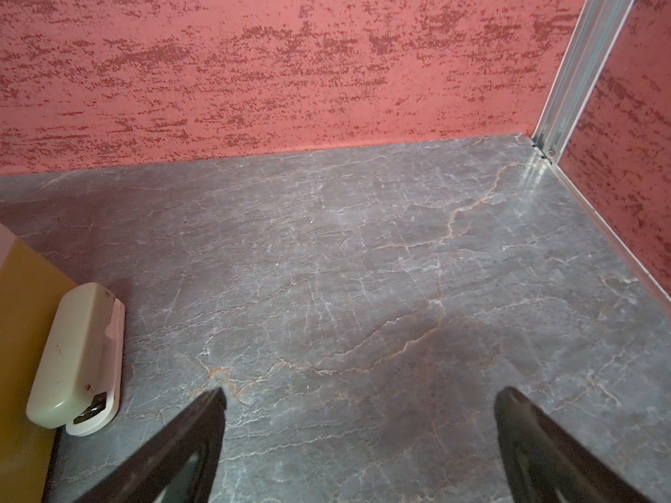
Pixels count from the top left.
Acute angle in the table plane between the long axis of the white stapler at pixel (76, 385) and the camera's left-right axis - 68 deg
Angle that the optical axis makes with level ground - 48 deg
